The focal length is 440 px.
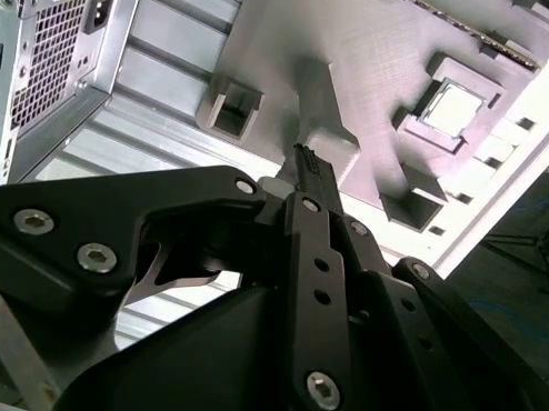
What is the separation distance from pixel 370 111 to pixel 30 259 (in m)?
0.31

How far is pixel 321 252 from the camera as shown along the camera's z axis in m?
0.10

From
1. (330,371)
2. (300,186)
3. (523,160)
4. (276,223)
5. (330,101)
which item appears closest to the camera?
(330,371)

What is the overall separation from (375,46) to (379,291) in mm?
263

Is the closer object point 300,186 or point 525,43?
point 300,186

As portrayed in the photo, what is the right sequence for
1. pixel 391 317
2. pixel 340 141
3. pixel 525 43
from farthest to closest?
pixel 525 43 > pixel 340 141 > pixel 391 317

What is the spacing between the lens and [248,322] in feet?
0.27

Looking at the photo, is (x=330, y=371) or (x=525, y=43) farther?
(x=525, y=43)

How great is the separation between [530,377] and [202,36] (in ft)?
0.99

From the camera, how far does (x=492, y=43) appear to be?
0.29 m

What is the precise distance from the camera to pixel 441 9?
287mm

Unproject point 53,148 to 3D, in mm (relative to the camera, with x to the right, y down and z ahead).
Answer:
(-132, -34, 262)

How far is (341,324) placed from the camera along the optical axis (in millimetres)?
83

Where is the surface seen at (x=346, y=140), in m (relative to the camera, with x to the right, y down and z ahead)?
(0.034, -0.031, 0.212)

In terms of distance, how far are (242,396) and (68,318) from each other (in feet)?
0.10

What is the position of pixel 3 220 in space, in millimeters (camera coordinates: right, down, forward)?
(-46, 3, 74)

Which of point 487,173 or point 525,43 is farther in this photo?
point 487,173

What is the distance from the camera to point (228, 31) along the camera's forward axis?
0.32 meters

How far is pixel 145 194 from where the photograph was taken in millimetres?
97

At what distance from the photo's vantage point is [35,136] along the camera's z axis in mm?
255

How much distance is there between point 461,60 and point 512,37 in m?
0.04

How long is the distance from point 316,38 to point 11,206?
0.28 m

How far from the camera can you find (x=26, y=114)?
0.24 meters
